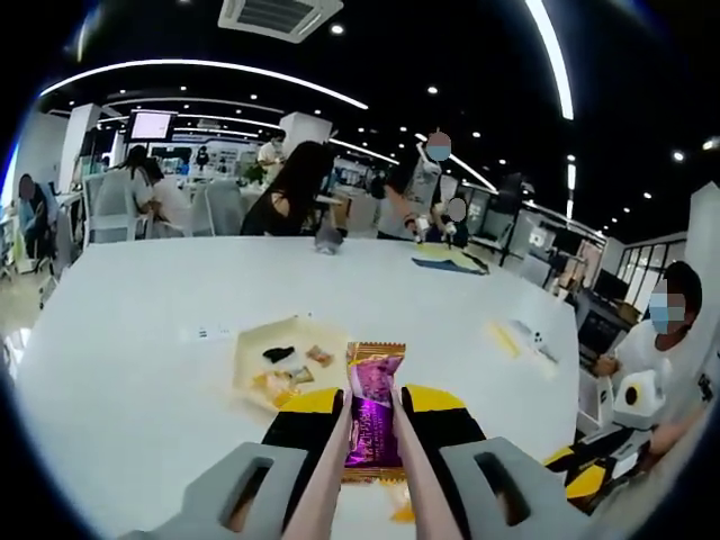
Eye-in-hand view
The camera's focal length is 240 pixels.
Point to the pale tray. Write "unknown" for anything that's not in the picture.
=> (253, 343)
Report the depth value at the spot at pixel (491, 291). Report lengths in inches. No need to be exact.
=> 39
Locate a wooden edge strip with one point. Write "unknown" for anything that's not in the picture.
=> unknown
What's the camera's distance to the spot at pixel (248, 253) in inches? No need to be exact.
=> 28
